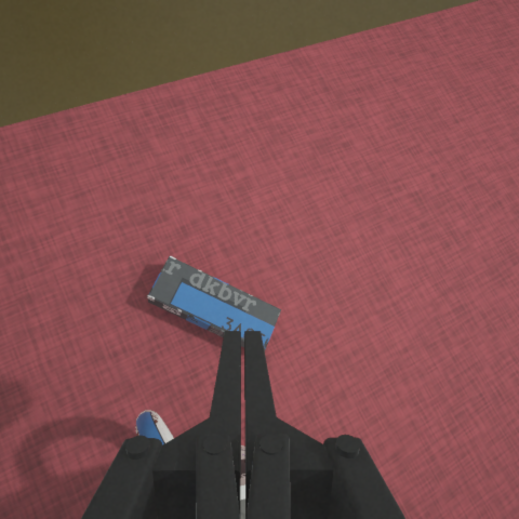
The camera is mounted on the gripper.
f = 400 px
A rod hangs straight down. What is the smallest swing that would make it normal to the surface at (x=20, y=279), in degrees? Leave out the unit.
0
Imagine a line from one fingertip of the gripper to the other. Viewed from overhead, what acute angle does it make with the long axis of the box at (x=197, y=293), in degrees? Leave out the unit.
24
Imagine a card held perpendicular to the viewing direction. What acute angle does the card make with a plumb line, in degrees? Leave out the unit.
68
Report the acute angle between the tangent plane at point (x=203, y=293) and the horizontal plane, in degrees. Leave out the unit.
0
